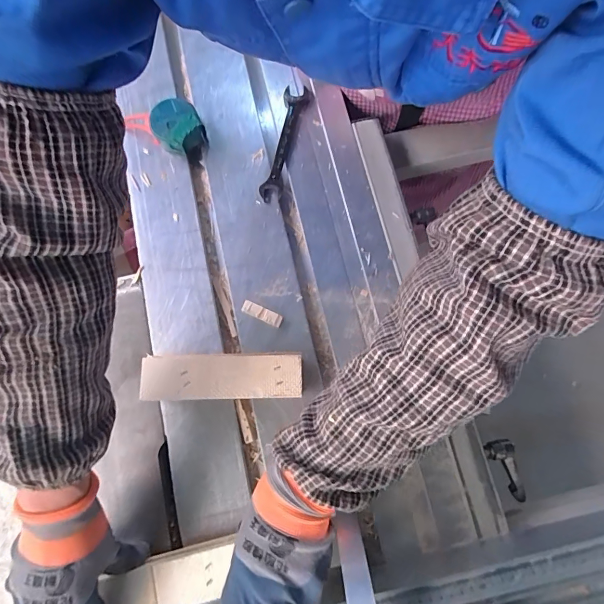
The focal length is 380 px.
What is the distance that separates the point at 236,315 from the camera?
0.48 meters

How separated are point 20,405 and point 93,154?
0.611ft

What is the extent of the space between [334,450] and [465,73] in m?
0.27

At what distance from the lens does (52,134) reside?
0.22 meters

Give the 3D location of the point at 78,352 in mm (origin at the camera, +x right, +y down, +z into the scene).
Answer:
(-169, 38, 291)

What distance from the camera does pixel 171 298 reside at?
1.595ft

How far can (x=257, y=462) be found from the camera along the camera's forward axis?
1.473 ft

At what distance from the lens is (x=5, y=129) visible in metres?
0.21

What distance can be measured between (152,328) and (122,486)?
185 millimetres

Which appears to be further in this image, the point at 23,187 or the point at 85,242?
the point at 85,242

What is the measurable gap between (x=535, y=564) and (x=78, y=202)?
49.6 cm

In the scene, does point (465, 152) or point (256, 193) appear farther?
point (465, 152)

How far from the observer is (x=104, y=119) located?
0.25 m

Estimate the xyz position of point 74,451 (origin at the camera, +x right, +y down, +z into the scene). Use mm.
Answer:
(-182, 120, 307)

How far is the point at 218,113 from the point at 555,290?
1.608ft

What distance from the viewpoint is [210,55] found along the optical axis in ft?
1.82

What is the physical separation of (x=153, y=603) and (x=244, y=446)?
6.62 inches

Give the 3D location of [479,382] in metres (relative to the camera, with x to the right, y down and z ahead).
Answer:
(0.122, 0.055, 0.264)

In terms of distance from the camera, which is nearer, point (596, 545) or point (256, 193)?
point (596, 545)

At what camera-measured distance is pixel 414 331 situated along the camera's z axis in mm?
278

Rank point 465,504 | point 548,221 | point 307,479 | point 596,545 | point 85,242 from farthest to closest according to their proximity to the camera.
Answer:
point 465,504 > point 596,545 > point 307,479 > point 85,242 > point 548,221

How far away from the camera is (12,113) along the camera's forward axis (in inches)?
8.43

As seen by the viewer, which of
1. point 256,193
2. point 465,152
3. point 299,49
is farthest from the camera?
point 465,152
